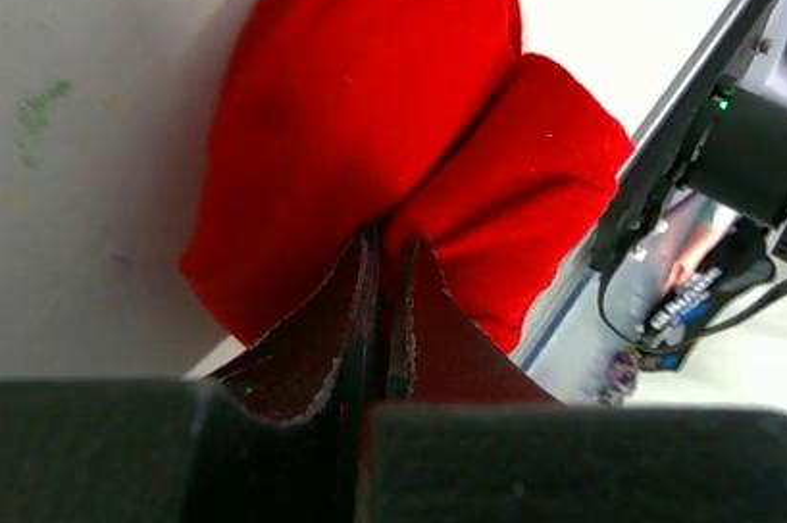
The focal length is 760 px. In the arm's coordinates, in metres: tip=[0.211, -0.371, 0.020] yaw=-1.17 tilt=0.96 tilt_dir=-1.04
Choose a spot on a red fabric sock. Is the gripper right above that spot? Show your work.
Red fabric sock: pixel (516, 199)
Going straight down, the gripper lands at: (348, 222)
Error right in the image ≈ 0.021 m
Error up in the image ≈ 0.005 m
Image right, in the arm's axes = (cos(yaw), sin(yaw)) = (cos(-1.17), sin(-1.17)) = (0.390, -0.921)
Image up, in the arm's axes = (-sin(yaw), cos(yaw)) = (0.921, 0.390)
Move = error right × image right + error up × image up = 0.021 × (0.390, -0.921) + 0.005 × (0.921, 0.390) = (0.013, -0.017) m
Goal = tip + move = (0.211, -0.371) + (0.013, -0.017) = (0.224, -0.388) m
Distance to move = √(0.013² + (-0.017)²) = 0.021 m
Lined up (within 0.02 m)? 0.021 ≥ 0.02, so no
